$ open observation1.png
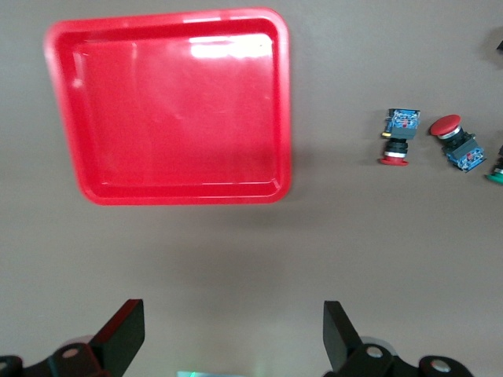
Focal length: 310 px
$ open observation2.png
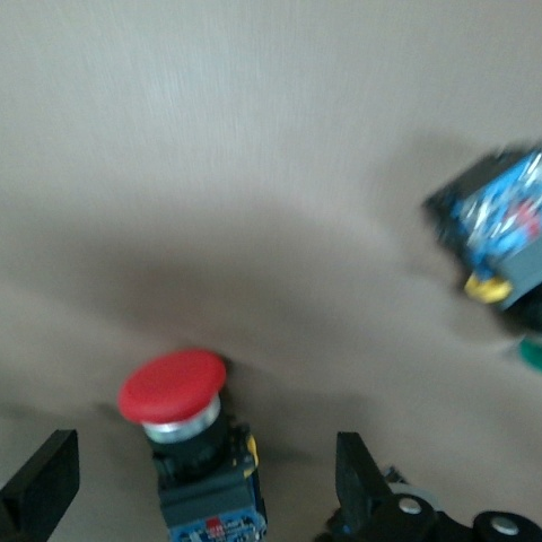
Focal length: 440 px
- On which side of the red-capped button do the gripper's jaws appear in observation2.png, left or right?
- Right
